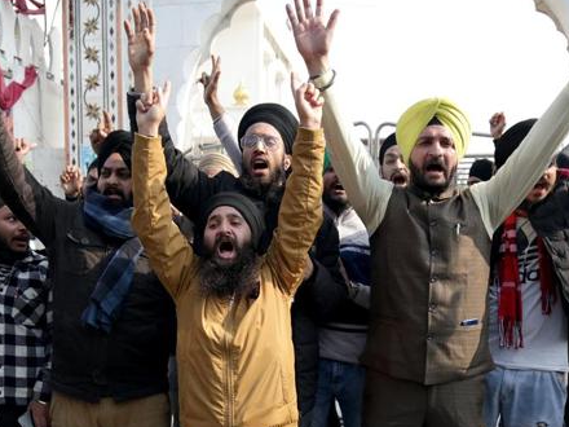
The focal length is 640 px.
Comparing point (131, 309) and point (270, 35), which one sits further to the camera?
point (270, 35)

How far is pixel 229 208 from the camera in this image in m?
2.19

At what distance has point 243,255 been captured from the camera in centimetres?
214

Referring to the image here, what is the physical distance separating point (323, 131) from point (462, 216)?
0.58 metres

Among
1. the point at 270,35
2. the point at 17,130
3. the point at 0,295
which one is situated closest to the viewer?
the point at 0,295

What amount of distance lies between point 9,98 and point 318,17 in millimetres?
10288

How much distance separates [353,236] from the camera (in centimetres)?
275

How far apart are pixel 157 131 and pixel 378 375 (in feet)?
3.78

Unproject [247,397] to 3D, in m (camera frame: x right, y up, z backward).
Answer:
(-0.12, -0.59, -2.03)

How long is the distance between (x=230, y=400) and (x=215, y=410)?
0.19 ft

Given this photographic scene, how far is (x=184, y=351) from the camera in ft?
6.86

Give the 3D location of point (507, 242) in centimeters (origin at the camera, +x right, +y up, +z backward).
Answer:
(87, -11, -247)

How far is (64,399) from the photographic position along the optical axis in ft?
7.51

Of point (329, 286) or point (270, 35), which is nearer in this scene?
point (329, 286)

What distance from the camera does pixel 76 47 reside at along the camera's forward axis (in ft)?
22.4

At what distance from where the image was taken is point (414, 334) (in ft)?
7.17

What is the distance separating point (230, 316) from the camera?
2109 millimetres

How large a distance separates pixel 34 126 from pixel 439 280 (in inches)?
492

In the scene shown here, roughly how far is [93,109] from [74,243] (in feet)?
15.7

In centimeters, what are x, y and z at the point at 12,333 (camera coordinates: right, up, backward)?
(-104, -46, -246)

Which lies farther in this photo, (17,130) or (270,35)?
(270,35)

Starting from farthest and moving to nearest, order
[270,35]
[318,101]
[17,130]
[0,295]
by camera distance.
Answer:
1. [270,35]
2. [17,130]
3. [0,295]
4. [318,101]

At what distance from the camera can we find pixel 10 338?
2.46 metres
